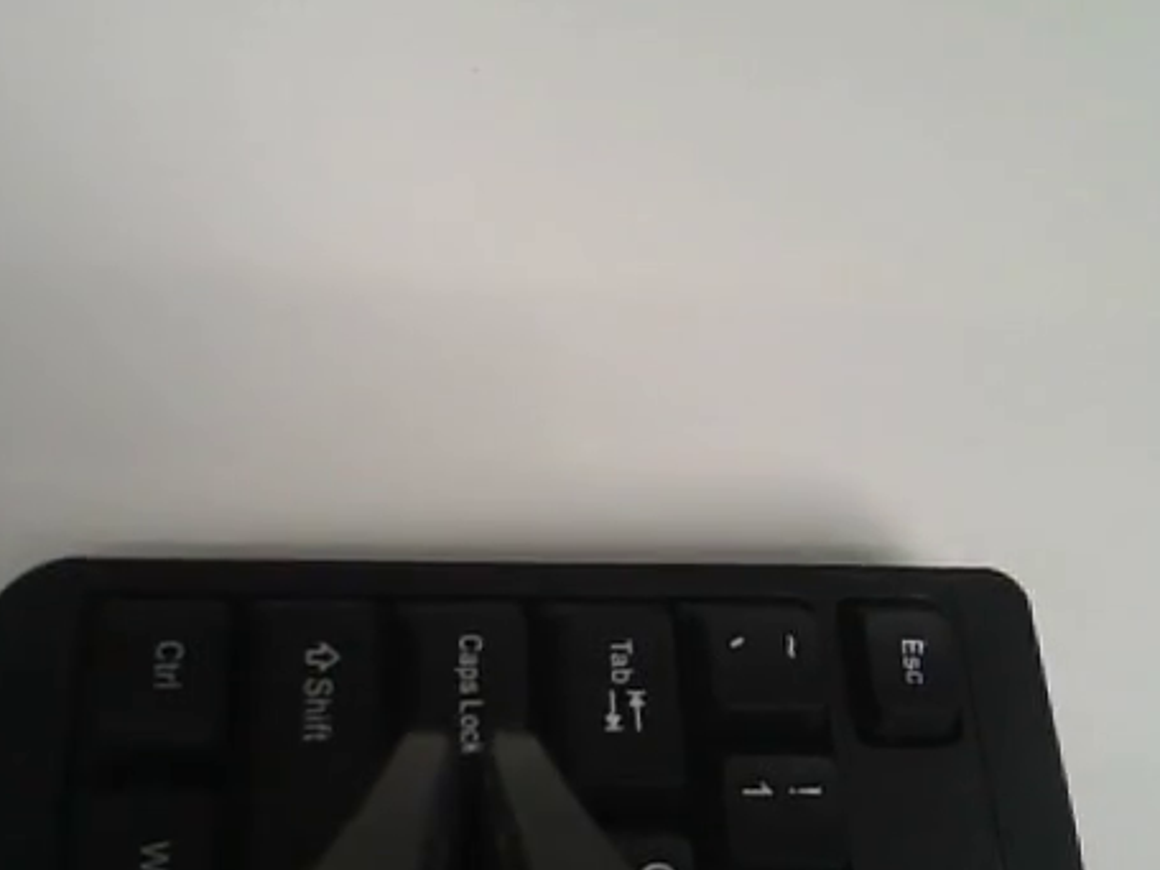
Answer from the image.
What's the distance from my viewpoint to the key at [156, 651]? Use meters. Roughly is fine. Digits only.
0.15
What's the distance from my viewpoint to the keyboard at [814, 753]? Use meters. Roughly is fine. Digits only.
0.16
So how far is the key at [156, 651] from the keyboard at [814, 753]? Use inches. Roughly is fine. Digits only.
3
